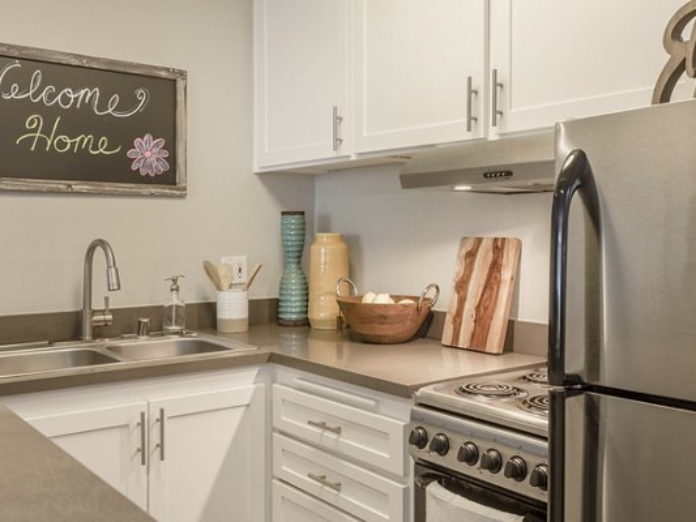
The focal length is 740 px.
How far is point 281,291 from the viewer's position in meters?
2.97

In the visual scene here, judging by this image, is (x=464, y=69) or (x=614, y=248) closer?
(x=614, y=248)

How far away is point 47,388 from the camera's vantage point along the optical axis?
1957 millimetres

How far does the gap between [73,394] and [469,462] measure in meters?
1.10

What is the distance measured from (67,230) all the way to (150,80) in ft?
2.05

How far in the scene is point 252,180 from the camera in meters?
2.99

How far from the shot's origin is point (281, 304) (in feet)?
9.77

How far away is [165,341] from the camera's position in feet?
8.61

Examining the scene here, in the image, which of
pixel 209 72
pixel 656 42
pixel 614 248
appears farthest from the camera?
pixel 209 72

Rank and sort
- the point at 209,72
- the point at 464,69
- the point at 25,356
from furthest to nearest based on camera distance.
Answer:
the point at 209,72
the point at 25,356
the point at 464,69

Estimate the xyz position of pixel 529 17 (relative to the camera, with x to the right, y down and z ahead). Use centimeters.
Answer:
(45, -61, 185)

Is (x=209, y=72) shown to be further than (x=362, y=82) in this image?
Yes

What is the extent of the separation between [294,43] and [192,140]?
531 millimetres

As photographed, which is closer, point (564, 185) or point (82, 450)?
point (564, 185)

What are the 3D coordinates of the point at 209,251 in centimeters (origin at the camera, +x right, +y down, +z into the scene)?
(-54, -4, 288)

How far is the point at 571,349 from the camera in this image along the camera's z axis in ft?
4.06

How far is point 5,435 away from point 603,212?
0.96 metres

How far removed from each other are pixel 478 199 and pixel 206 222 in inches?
42.0

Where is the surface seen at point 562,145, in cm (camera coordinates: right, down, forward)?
(37, -20, 126)

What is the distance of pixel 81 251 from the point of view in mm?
2582

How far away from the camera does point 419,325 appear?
249 cm

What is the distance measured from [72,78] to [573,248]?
1951mm

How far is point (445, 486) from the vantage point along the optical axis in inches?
66.2
